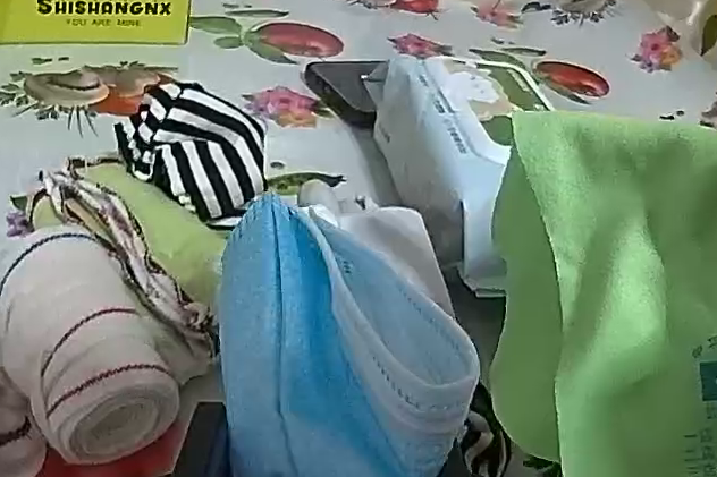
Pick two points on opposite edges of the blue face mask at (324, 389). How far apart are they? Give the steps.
Actual size: about 3.9 cm
Endpoints: (225, 395), (478, 380)
Size in pixels = sqrt((478 - 225)^2 + (395 - 380)^2) = 253 px
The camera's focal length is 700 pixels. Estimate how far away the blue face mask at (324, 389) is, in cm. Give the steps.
Distance = focal length * actual size / size in pixels = 700 * 3.9 / 253 = 10.8 cm
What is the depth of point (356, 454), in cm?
9.7
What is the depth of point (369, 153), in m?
0.399
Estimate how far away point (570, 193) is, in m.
0.154
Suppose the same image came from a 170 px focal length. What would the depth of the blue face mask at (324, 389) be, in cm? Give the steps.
Distance = focal length * actual size / size in pixels = 170 * 3.9 / 253 = 2.6 cm
